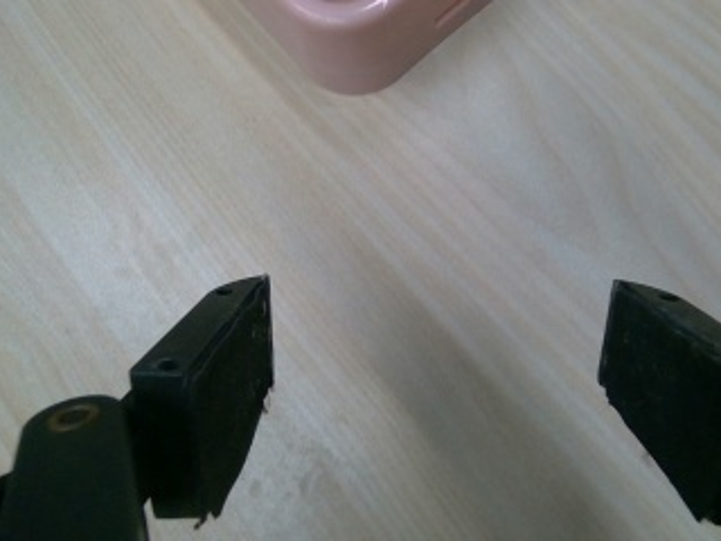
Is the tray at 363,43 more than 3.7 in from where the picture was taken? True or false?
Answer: true
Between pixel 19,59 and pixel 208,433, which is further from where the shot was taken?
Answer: pixel 19,59
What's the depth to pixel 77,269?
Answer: 6.4 in
